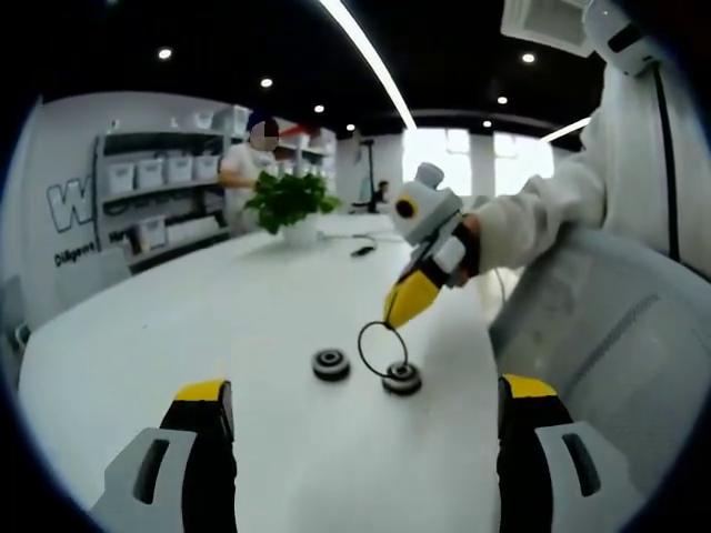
- which farther pixel column 177, row 241 or pixel column 442, row 208: pixel column 177, row 241
- pixel column 442, row 160 z-depth (millimeters): 4676
- pixel column 233, row 290 range from camera (millimeters): 496
